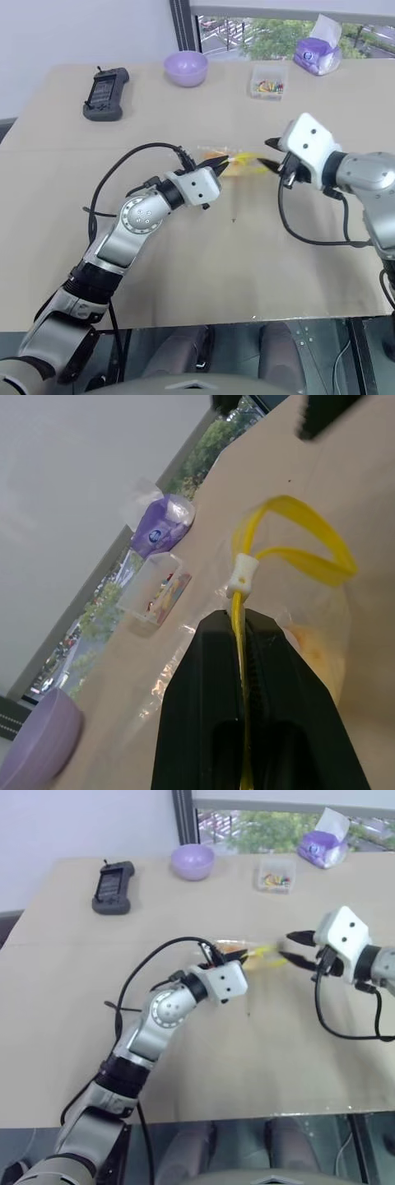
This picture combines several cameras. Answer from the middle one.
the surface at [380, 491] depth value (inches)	9
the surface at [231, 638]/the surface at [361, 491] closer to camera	surface at [231, 638]
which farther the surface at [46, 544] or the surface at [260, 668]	surface at [46, 544]
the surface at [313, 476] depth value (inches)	12
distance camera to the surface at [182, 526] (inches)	21
